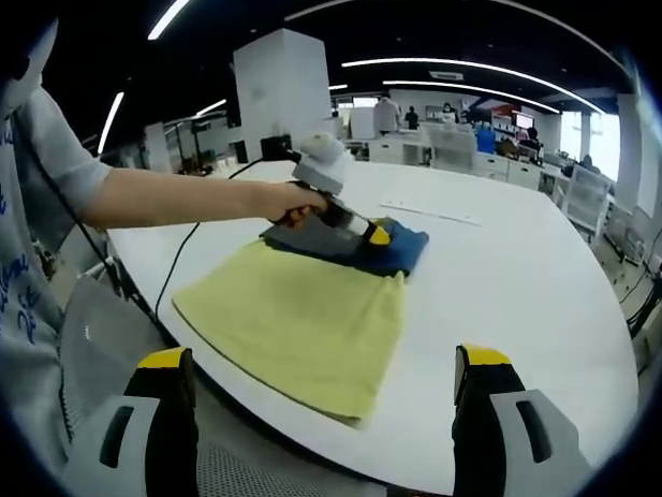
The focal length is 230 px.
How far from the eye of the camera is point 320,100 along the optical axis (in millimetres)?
2936

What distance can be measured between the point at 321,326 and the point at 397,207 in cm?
43.6

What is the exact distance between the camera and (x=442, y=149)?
66.28 inches

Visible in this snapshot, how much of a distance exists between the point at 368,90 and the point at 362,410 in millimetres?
7202

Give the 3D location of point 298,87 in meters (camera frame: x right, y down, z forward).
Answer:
(-0.427, -2.231, 2.541)

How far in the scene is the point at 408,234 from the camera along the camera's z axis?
0.461 metres

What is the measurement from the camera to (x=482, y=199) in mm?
650

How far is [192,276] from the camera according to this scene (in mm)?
403

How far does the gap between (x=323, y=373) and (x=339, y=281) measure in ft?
0.532

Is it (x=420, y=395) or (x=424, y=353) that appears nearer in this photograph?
(x=420, y=395)

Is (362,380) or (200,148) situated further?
(200,148)

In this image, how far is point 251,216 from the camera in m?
0.275

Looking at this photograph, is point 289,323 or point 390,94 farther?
point 390,94

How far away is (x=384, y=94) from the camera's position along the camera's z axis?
17.588ft

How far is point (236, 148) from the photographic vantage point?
11.132 feet

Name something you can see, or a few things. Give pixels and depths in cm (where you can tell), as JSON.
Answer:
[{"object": "white table", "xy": [520, 305]}, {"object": "folded dark blue garment", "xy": [400, 251], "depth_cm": 40.1}, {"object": "yellow template cloth", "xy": [307, 316], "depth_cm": 30.2}, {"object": "black cable", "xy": [175, 261]}, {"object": "thin pale strip", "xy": [429, 214], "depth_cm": 56.3}]

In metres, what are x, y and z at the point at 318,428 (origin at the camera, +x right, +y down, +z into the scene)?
(-0.011, 0.175, 0.169)

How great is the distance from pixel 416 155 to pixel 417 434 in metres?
2.800
